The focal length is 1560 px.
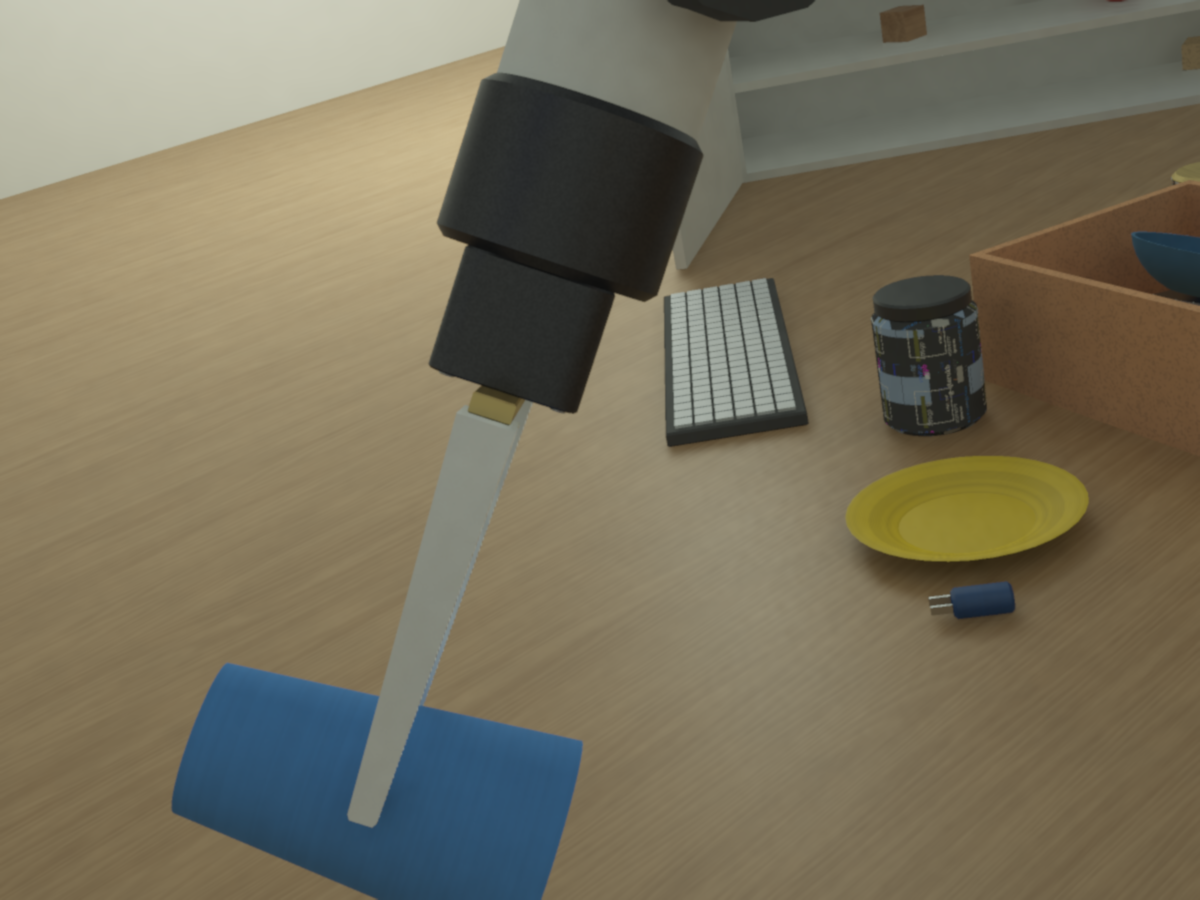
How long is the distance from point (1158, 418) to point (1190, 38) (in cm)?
143.1

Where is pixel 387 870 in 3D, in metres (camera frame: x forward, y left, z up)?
(0.455, 0.062, -0.123)

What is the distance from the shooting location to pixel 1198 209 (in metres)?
1.469

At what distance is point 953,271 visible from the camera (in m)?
1.748

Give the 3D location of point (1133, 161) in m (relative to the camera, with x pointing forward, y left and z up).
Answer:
(2.032, -0.696, 0.376)

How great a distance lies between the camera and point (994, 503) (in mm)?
1191

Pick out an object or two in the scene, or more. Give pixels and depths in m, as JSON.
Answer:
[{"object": "plate", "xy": [967, 508], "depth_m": 1.192}, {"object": "keyboard", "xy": [728, 364], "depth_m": 1.561}]

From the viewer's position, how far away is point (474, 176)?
17.19 inches

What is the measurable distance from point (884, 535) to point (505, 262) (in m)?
0.777

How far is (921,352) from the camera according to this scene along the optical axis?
1305 millimetres

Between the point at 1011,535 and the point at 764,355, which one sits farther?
the point at 764,355

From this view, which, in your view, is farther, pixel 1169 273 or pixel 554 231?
pixel 1169 273

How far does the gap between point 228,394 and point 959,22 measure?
129.3 cm

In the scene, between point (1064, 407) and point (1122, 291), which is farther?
point (1064, 407)

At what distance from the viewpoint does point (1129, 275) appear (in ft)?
4.817

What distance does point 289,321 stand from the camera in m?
2.080

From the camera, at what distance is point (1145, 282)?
1479 millimetres

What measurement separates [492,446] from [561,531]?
89.5 cm
